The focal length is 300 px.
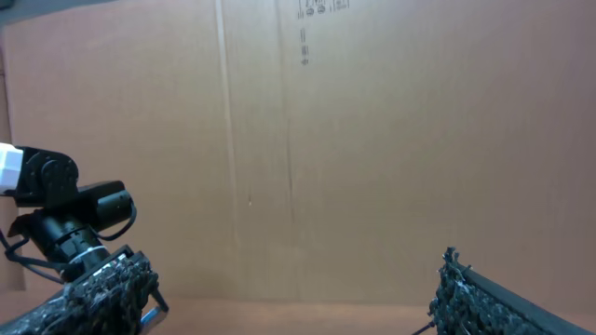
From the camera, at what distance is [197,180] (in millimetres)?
720

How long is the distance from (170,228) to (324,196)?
1.298 ft

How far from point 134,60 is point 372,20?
57.7 cm

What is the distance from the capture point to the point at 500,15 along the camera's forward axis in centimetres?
52.8

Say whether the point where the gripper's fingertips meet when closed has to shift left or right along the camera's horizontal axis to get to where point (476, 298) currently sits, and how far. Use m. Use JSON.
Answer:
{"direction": "right", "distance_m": 0.046}

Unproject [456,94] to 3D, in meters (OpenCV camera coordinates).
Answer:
(0.300, -0.134, 0.558)

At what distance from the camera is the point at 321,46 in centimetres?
62.1

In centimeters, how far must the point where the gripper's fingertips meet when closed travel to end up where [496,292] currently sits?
5.4

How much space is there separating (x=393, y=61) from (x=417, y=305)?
0.484 m

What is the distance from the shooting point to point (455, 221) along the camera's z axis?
57.5 centimetres

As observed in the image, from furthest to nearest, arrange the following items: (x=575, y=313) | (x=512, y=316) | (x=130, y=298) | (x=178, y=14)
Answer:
(x=178, y=14)
(x=575, y=313)
(x=130, y=298)
(x=512, y=316)

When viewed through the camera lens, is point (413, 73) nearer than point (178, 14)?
Yes

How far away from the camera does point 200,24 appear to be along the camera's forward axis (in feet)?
2.278

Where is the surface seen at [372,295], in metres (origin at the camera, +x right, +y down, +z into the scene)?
(0.161, 0.268, 0.624)

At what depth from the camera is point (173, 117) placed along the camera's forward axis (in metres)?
0.729

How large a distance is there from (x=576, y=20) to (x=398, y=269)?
531 mm

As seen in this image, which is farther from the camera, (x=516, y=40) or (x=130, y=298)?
(x=516, y=40)

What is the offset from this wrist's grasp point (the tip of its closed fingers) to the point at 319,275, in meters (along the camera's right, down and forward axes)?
(0.053, 0.202, 0.557)

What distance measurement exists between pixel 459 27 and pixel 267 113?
40.3 cm

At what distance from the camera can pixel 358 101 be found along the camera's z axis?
1.997 ft

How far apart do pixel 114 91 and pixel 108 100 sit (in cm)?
3.0

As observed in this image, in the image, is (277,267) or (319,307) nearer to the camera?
(319,307)

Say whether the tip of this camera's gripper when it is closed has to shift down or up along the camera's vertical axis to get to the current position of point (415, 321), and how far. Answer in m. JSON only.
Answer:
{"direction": "down", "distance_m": 0.248}

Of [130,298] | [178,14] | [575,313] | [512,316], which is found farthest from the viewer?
[178,14]

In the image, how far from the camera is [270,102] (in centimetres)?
65.9

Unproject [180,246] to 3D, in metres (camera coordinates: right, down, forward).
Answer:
(-0.284, 0.197, 0.743)

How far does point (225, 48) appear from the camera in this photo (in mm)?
681
